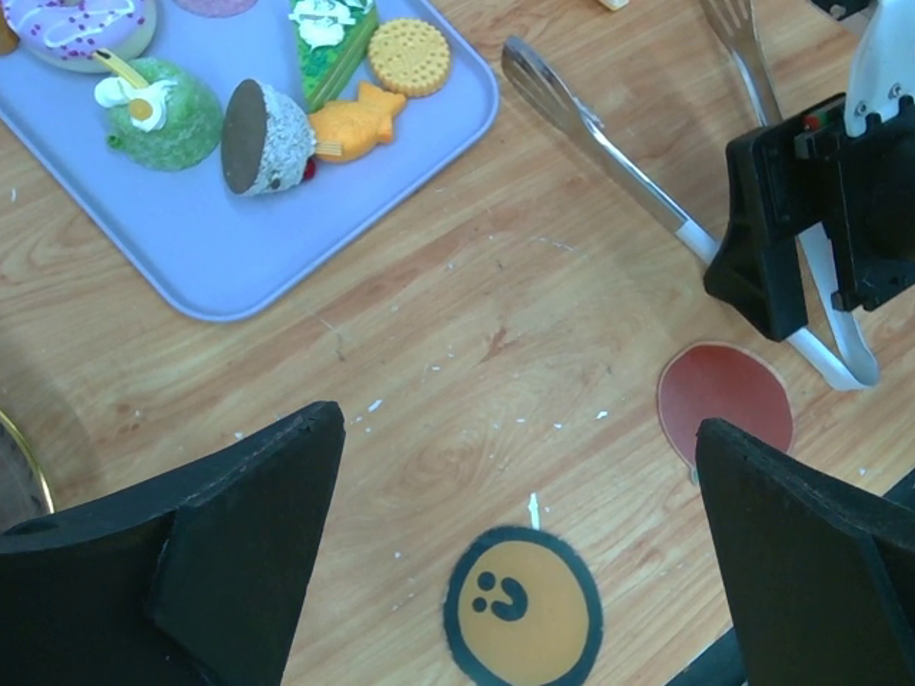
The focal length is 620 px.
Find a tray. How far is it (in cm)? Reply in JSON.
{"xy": [222, 249], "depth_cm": 33.1}
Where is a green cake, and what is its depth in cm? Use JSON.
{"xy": [326, 43], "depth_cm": 32.7}
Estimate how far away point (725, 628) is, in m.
0.338
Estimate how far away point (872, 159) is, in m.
0.255
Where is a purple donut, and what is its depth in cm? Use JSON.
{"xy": [62, 29], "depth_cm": 30.9}
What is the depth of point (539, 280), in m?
0.358
